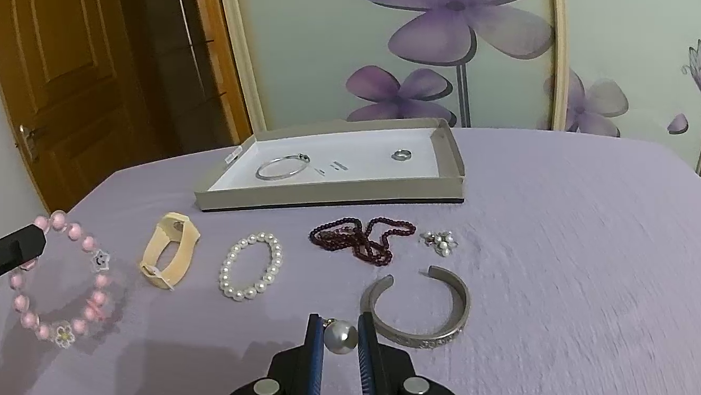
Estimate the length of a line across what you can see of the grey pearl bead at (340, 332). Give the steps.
Physical size: about 1.3 cm
Edge pixels: (338, 354), (342, 320)
Size in the image = sqrt((342 - 338)^2 + (354 - 320)^2) = 34 px
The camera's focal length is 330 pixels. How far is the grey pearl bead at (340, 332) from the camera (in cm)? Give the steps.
Distance from the camera = focal length * physical size / size in the image = 330 * 1.3 / 34 = 12.6 cm
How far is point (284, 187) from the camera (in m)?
0.323
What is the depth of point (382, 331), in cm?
19.7
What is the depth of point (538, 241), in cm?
24.0
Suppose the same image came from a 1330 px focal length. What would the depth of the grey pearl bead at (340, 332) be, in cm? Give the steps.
Distance from the camera = focal length * physical size / size in the image = 1330 * 1.3 / 34 = 50.9 cm
